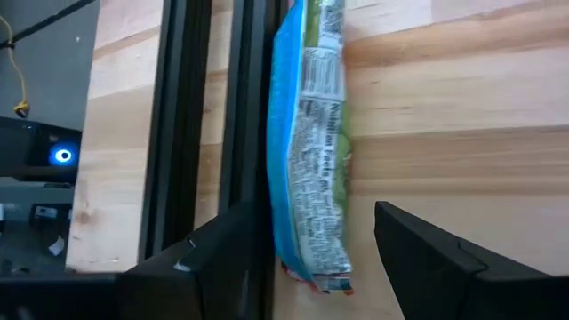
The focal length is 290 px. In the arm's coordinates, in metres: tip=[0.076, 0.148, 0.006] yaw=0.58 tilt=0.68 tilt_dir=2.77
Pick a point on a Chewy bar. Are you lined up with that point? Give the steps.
Chewy bar: at (308, 148)
Where the gripper would land if lowered vertically: (313, 212)
Gap right in the picture ≈ 0.000 m
Gap up in the picture ≈ 0.025 m
Picture right, in the arm's axes = (cos(yaw), sin(yaw)) = (cos(0.58), sin(0.58)) = (0.836, 0.548)
Picture up, in the arm's axes = (-sin(yaw), cos(yaw)) = (-0.548, 0.836)
Move = gap right · picture right + gap up · picture up = 0.000 · (0.836, 0.548) + 0.025 · (-0.548, 0.836) = (-0.014, 0.021) m
Goal = tip + move = (0.076, 0.148) + (-0.014, 0.021) = (0.062, 0.169) m
Length of the move = √((-0.014)² + 0.021²) = 0.025 m
Lined up (within 0.02 m)? 0.025 ≥ 0.02, so no
